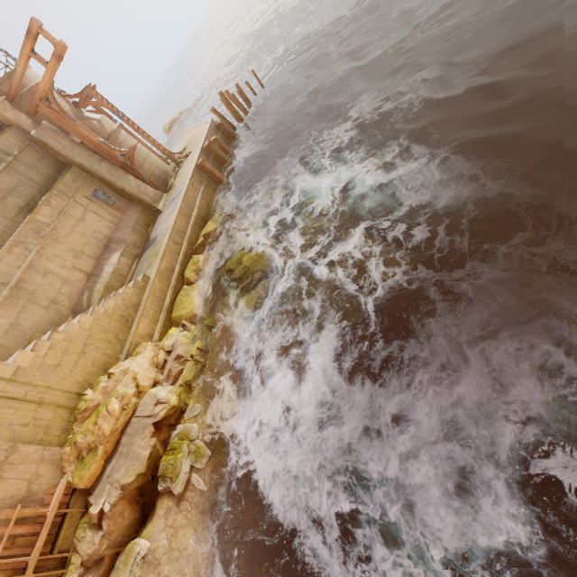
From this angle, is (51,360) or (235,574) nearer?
(235,574)

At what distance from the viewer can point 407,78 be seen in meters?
9.88

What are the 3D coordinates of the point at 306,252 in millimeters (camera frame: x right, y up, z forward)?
(524, 1010, 8180)

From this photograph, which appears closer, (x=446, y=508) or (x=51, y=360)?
(x=446, y=508)

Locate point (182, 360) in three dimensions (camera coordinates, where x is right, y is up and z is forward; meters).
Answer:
(-3.14, -2.13, 8.56)

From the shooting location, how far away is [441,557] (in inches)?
149

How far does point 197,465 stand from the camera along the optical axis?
6637 millimetres

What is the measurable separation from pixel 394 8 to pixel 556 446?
17689 mm

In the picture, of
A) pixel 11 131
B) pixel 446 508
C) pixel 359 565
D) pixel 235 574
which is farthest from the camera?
pixel 11 131

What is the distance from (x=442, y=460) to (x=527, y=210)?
15.0 feet

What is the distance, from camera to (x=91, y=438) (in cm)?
700

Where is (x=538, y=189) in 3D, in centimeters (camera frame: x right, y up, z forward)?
(461, 182, 532)

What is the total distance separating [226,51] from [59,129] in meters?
48.9

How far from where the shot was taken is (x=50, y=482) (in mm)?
6473

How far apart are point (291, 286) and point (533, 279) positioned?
16.7ft

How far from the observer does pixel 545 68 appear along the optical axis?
651 cm

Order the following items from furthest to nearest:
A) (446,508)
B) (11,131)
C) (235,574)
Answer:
(11,131) > (235,574) > (446,508)

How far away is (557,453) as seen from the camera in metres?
3.53

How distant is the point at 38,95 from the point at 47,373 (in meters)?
11.2

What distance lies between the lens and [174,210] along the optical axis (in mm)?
12586

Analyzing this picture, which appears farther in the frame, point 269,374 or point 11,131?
point 11,131

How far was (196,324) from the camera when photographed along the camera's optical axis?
9633 millimetres

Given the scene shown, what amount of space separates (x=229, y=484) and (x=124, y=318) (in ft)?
19.2
